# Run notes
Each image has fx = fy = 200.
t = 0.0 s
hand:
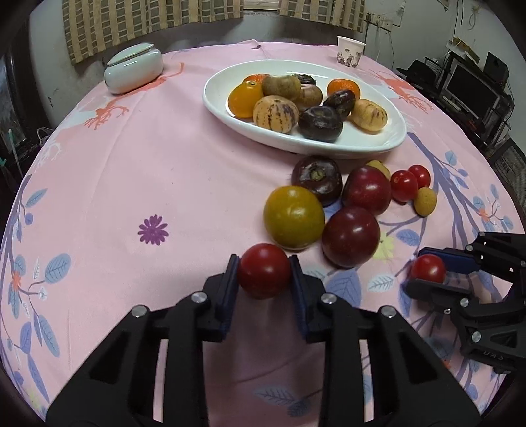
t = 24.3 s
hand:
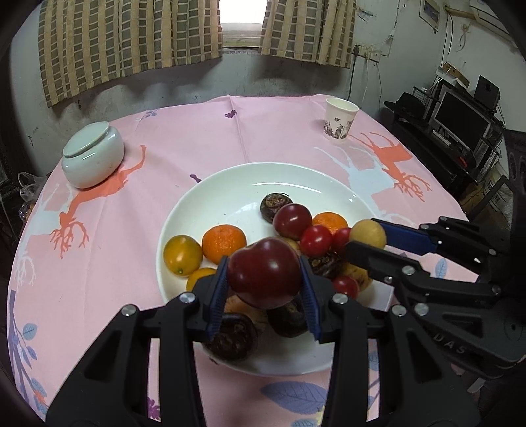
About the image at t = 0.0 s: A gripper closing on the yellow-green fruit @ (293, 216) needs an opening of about 0.036 metres.
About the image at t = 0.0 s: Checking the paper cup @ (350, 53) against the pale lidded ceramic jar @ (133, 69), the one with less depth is the pale lidded ceramic jar.
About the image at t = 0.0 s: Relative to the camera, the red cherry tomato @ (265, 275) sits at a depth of 0.101 metres.
